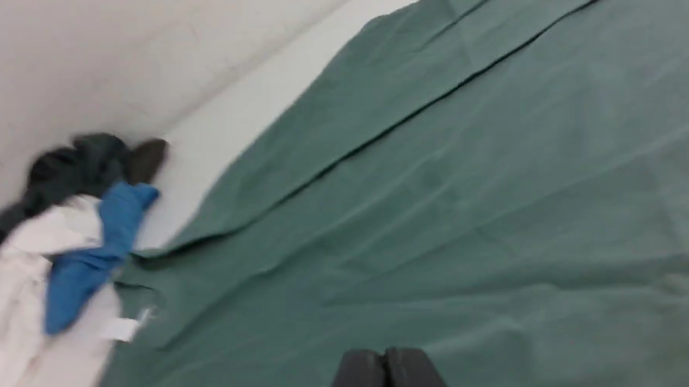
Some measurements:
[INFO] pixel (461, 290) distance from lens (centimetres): 35
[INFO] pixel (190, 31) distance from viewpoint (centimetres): 88
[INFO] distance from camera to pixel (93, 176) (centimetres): 88
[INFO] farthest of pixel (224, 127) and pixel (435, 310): pixel (224, 127)
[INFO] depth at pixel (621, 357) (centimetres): 26
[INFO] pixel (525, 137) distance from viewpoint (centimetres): 40
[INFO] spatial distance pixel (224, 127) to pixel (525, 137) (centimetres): 48
